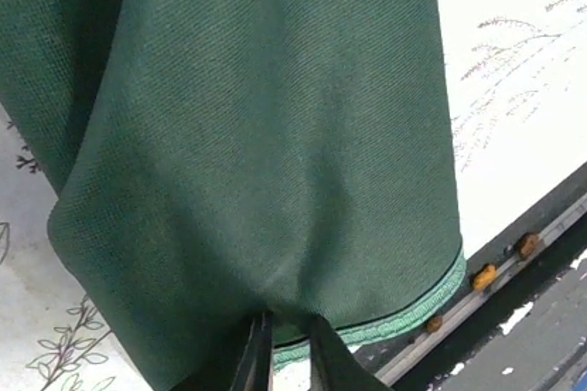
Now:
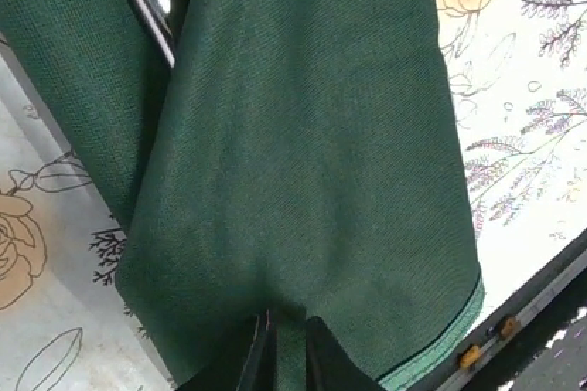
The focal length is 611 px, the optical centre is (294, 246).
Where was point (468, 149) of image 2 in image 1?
[481, 27]
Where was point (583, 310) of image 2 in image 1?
out of view
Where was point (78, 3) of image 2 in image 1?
out of view
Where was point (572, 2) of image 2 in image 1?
out of view
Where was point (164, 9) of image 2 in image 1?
out of view
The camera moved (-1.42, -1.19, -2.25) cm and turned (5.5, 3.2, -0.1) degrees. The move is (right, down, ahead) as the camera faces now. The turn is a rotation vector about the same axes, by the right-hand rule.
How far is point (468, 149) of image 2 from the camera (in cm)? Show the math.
Same point in image 1: (481, 27)
Lens distortion: small
Corrected for the turn = (481, 27) rotated by (-5.5, -3.2, 0.1) degrees = (440, 94)
Parallax in y = 94 - 149 = -55 px
Pixels from centre = 94 - 246 = -152 px
Depth = (focal length * move down - pixels from centre * move ahead) / parallax = (611 * (-1.19) - (-152) * (-2.25)) / (-55) = (-727.09 - 342) / (-55) = -1069.09 / (-55) = 19.4 cm
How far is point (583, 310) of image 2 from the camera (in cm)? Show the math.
Same point in image 1: out of view, so can't triangulate
Estimated depth: about 25.1 cm
